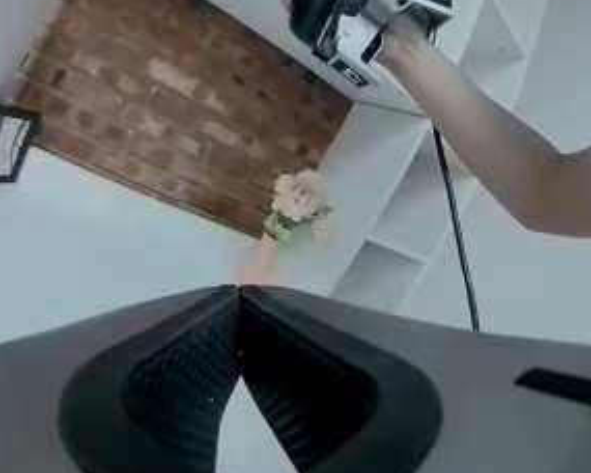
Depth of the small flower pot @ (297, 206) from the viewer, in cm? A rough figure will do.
61
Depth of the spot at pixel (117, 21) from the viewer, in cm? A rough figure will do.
46
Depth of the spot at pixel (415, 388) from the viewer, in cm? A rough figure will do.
6
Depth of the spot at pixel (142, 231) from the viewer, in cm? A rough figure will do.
63
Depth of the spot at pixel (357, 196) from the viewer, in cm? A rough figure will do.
66
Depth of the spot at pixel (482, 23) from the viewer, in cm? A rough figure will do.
61
